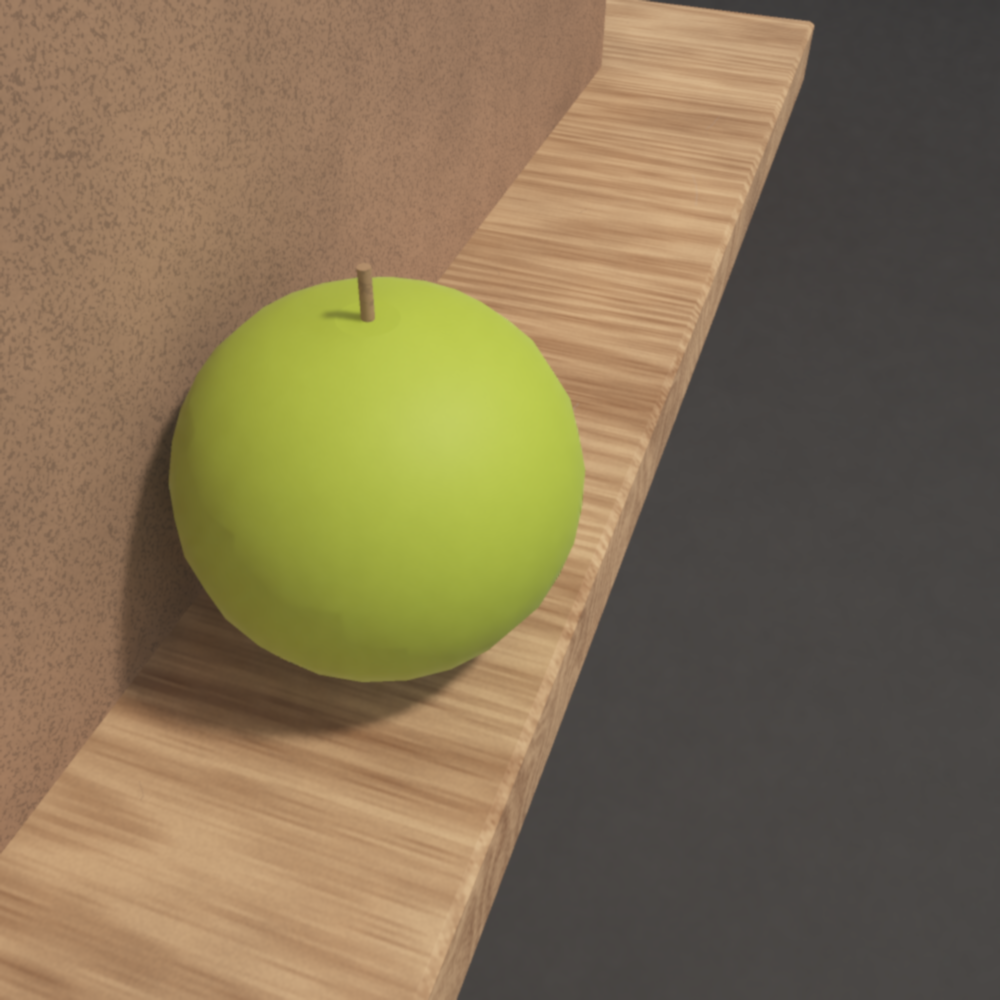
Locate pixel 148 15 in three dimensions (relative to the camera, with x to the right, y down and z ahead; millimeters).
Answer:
(-58, -80, 179)

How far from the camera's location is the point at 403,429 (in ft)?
0.58

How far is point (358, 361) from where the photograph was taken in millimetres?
183

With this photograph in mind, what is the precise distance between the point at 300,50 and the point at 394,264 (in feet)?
0.27

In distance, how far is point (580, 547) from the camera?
25.3 centimetres

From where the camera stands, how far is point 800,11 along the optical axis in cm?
260.5

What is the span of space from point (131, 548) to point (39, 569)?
2.7cm

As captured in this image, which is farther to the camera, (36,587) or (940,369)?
(940,369)

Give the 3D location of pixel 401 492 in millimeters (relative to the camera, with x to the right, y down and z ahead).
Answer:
(-16, -1, 176)

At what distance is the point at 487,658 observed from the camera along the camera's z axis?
22.9 centimetres

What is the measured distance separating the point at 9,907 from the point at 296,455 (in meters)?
0.09

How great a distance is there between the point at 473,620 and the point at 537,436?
34 millimetres

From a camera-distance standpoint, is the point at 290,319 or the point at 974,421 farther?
the point at 974,421

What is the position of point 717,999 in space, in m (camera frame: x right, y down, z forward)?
(0.174, 0.401, 0.873)

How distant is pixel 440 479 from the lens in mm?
178

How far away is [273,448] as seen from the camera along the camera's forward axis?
178 mm

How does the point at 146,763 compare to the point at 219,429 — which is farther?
the point at 146,763

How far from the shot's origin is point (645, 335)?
1.046ft

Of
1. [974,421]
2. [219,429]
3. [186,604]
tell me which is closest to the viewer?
[219,429]

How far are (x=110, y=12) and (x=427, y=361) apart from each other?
0.07 meters

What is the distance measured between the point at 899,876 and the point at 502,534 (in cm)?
90.5

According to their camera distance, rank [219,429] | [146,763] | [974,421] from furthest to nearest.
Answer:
1. [974,421]
2. [146,763]
3. [219,429]

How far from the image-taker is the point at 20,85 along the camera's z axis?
156 mm
